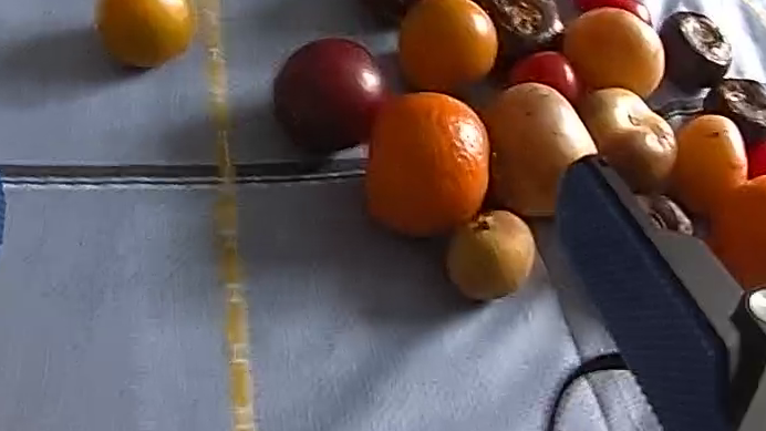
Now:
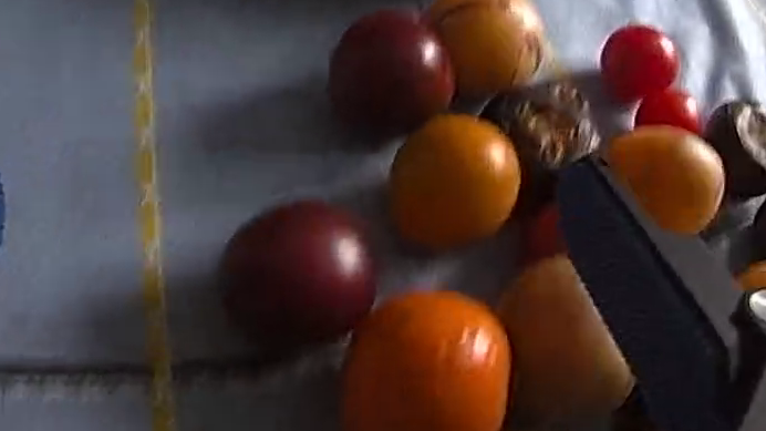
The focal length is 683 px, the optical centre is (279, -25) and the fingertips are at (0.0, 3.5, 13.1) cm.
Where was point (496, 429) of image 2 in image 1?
[482, 195]
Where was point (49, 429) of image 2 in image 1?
[135, 209]
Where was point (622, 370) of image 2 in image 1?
[577, 157]
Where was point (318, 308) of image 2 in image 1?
[346, 106]
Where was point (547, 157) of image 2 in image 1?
[519, 29]
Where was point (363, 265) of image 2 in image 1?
[380, 89]
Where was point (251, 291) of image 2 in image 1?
[297, 95]
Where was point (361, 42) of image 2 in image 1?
out of view
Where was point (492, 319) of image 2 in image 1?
[473, 114]
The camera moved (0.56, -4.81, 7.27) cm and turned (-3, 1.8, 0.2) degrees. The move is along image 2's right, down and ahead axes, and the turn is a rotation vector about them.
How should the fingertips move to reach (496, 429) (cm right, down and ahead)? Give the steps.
Match in image 1: (482, 195)
Lens distortion: too large to triangulate
Depth by eye ~ 12.3 cm
Right of the camera ~ 4.9 cm
Down from the camera ~ 10.2 cm
Offset = (right, down, depth) - fingertips = (4.9, 10.2, 12.3) - (0.0, 3.5, 13.1) = (4.9, 6.7, -0.8) cm
If I closed now, would that point be between the fingertips? no
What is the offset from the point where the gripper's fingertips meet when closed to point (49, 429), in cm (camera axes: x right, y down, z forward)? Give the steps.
Match in image 1: (135, 209)
Lens distortion: too large to triangulate
Depth by eye ~ 13.5 cm
Right of the camera ~ -5.7 cm
Down from the camera ~ 11.3 cm
Offset = (right, down, depth) - fingertips = (-5.7, 11.3, 13.5) - (0.0, 3.5, 13.1) = (-5.7, 7.8, 0.4) cm
If I closed now, would that point be between the fingertips? no
